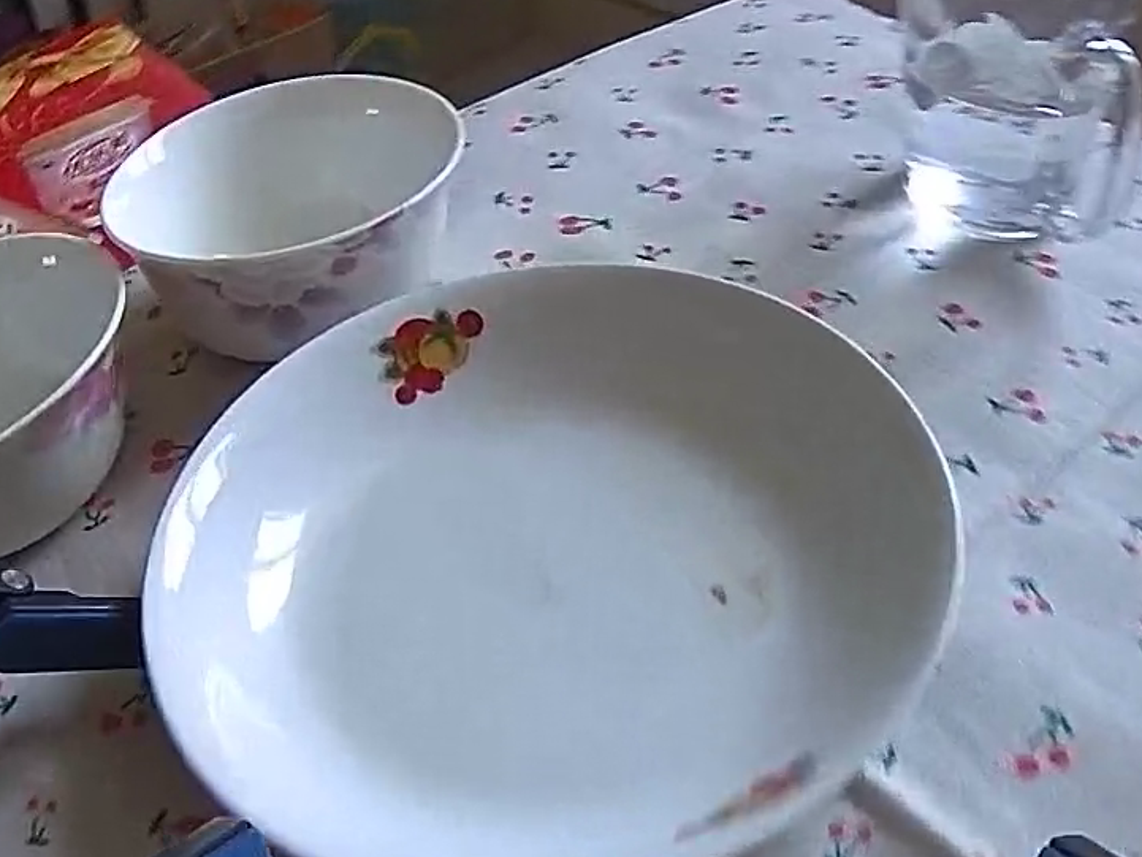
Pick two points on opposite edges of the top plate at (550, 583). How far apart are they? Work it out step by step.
Actual size ≈ 17.7 cm
Edges: (144, 641), (959, 530)
Size in the image = √((959 - 144)² + (641 - 530)²) = 823 px
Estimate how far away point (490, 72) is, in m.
1.629
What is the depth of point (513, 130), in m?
0.424
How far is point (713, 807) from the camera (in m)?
0.240
